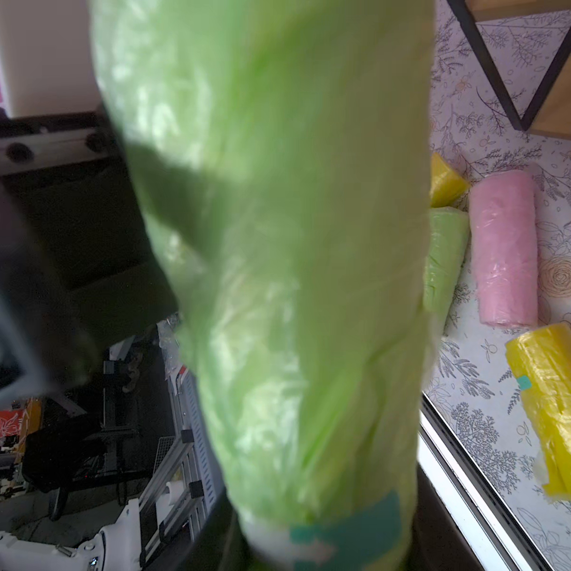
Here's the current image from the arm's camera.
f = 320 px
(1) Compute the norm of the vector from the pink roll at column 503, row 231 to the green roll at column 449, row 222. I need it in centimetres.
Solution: Approximately 5.8 centimetres.
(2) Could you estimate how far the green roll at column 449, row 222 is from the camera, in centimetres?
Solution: Approximately 35.0 centimetres.
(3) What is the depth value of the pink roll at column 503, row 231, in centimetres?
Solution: Approximately 30.6 centimetres.
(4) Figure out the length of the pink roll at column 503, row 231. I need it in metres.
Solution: Approximately 0.145 metres.
